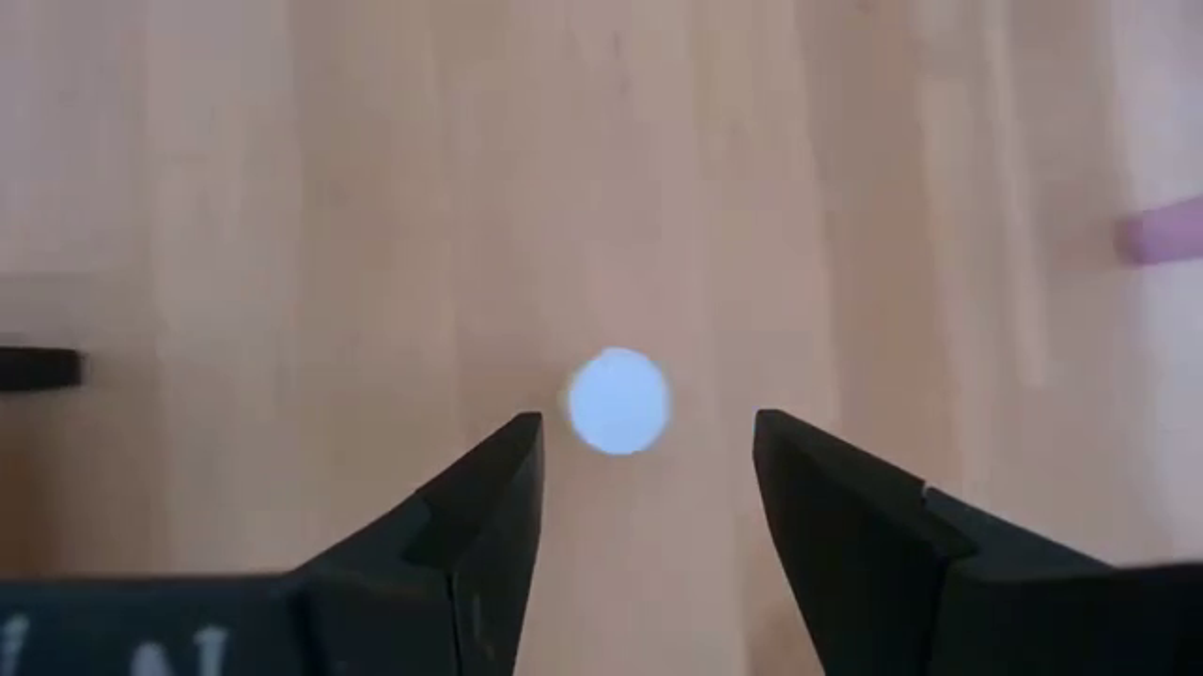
For the small bottle at (617, 402), the width is three centimetres.
